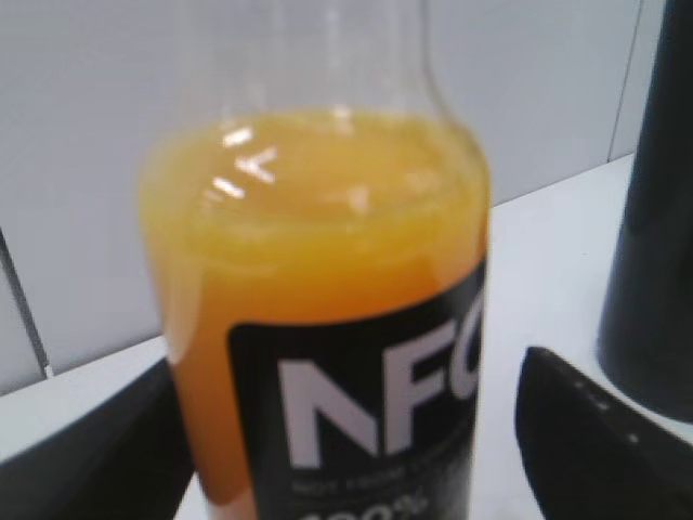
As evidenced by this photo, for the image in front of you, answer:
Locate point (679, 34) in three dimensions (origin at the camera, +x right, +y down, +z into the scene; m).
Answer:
(0.097, -0.061, 0.157)

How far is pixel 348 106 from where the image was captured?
27.4 cm

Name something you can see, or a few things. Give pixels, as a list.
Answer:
- bottle (324, 325)

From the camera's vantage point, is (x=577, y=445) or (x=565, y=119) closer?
(x=577, y=445)

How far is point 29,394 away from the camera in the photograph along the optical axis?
0.21m

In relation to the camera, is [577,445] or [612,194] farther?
[612,194]

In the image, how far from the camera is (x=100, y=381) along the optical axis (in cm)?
21.6

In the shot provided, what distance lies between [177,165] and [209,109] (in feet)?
0.09

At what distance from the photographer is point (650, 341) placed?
190mm

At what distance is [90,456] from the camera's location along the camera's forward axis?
0.07m

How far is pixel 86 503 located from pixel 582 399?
79 millimetres

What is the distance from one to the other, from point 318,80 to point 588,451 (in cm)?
21.1

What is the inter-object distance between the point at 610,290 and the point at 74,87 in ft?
0.71

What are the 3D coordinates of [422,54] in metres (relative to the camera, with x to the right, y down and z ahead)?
(0.041, -0.102, 0.290)

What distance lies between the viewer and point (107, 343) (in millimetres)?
241

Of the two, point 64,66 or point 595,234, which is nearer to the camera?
point 64,66

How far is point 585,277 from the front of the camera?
0.900 ft

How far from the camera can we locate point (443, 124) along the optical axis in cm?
31.6
